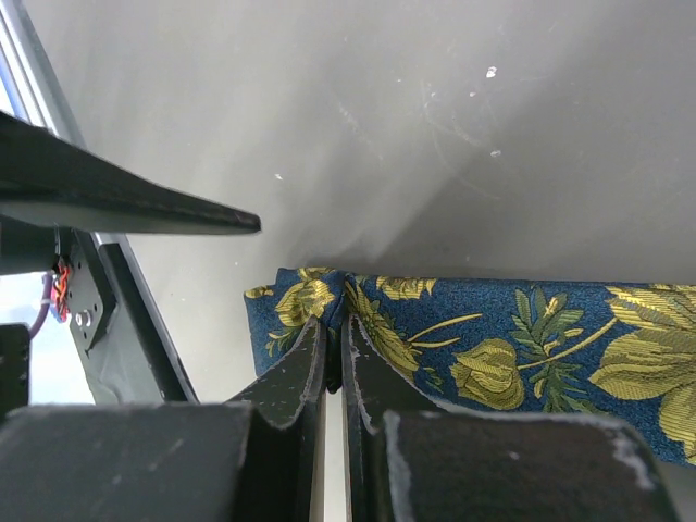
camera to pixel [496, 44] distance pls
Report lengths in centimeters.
Approx. 11.1 centimeters.
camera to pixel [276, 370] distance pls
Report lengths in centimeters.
Approx. 9.3 centimeters.
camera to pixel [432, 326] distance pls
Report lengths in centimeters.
Approx. 12.0 centimeters.
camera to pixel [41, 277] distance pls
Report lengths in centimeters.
Approx. 43.2 centimeters.
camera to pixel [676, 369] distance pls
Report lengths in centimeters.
Approx. 8.4 centimeters.
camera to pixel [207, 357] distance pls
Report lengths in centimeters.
Approx. 23.3 centimeters.
